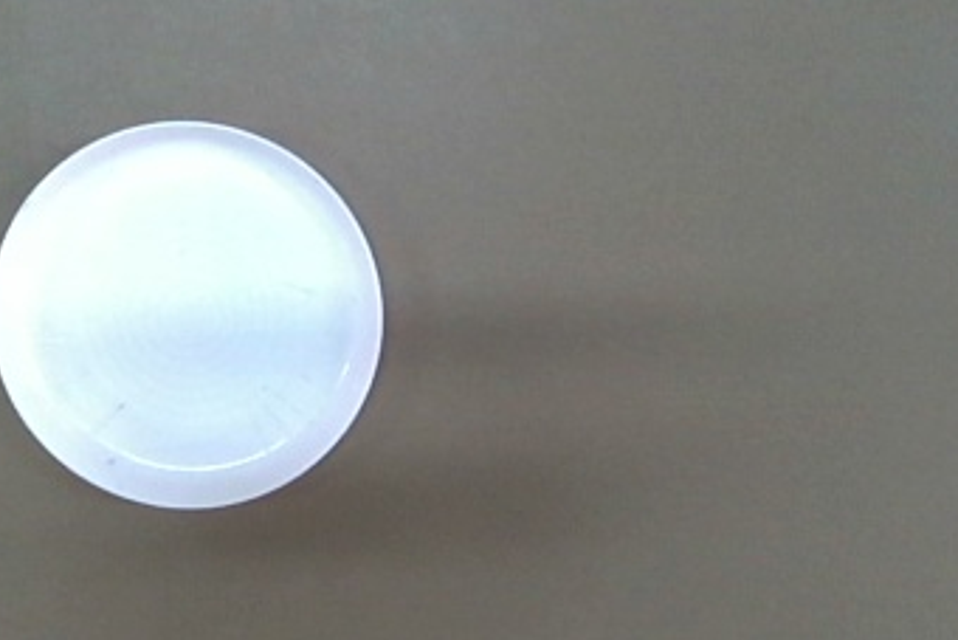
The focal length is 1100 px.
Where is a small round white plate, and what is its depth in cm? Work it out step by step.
Location: (187, 303)
Edge pixels: (48, 176), (323, 452)
Apparent span = sqrt((323 - 48)^2 + (452 - 176)^2) = 390 px
True span: about 18.4 cm
Distance from the camera = focal length * true span / apparent span = 1100 * 18.4 / 390 = 51.9 cm
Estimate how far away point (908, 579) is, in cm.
56.0
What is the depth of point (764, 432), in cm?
54.7
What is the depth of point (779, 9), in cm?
51.4
